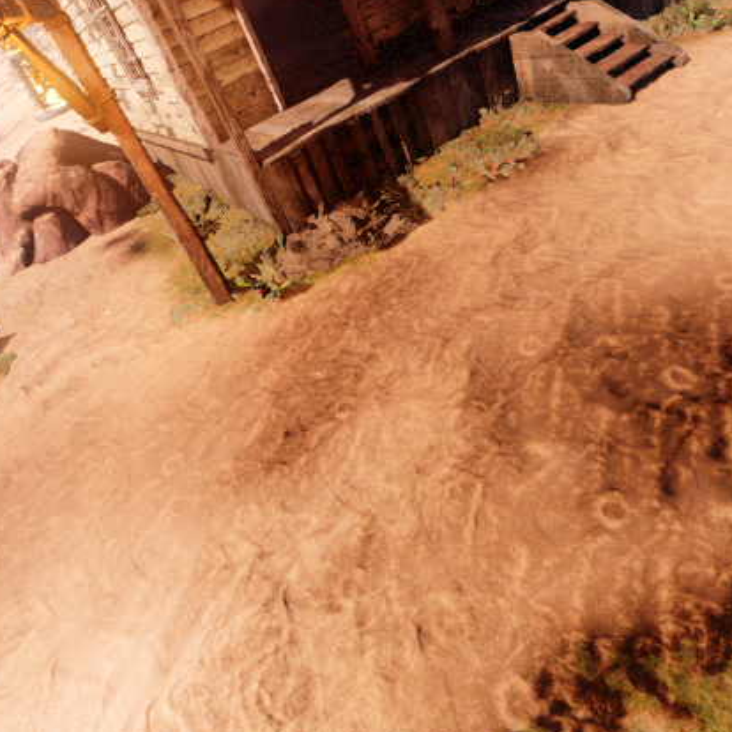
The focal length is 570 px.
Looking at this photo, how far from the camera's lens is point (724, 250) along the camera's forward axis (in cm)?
393

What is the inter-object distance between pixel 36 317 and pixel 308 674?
7.13 m

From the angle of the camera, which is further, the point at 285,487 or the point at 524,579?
the point at 285,487

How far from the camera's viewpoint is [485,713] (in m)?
2.44

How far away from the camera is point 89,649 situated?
11.3ft

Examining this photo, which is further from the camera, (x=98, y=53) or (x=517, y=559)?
(x=98, y=53)

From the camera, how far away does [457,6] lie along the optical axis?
344 inches

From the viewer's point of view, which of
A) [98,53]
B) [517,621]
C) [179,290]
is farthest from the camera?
[98,53]

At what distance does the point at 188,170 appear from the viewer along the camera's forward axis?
10526mm

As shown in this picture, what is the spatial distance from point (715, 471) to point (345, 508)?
6.62ft

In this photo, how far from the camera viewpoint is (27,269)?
10.2 m

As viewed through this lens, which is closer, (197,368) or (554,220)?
(554,220)

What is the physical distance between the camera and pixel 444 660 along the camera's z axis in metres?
2.65

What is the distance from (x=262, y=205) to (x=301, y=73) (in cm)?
449

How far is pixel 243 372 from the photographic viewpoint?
509 centimetres

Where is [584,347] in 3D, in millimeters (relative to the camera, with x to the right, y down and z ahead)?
(1481, -135, 3739)

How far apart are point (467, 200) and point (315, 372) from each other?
2775mm

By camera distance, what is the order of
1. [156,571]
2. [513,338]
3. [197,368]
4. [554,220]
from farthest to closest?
1. [197,368]
2. [554,220]
3. [513,338]
4. [156,571]

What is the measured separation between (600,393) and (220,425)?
2.86 metres

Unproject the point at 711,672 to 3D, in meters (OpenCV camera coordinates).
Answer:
(1.34, 1.17, 2.22)

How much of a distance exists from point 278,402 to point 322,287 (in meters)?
1.64

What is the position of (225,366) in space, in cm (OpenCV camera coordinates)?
(-127, -2, 526)

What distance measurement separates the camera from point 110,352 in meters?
6.38
